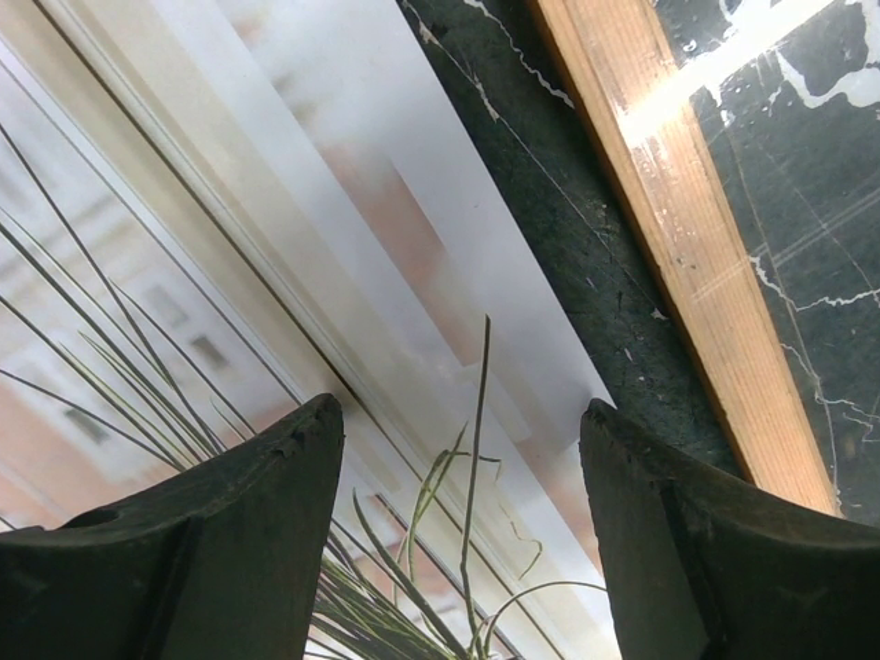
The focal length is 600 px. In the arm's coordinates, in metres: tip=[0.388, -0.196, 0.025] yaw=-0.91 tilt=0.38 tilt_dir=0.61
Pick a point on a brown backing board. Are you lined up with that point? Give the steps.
Brown backing board: at (602, 33)
Going straight down, the gripper lands at: (459, 405)
Error right in the picture ≈ 0.027 m
Error up in the picture ≈ 0.084 m
Picture right, in the arm's axes = (cos(yaw), sin(yaw)) = (cos(-0.91), sin(-0.91)) = (0.614, -0.790)
Picture up, in the arm's axes = (-sin(yaw), cos(yaw)) = (0.790, 0.614)
Move = error right × picture right + error up × picture up = 0.027 × (0.614, -0.790) + 0.084 × (0.790, 0.614) = (0.083, 0.030) m
Goal = tip + move = (0.388, -0.196) + (0.083, 0.030) = (0.471, -0.166) m
Distance to move = √(0.083² + 0.030²) = 0.088 m
Lined up (within 0.02 m)? 0.088 ≥ 0.02, so no
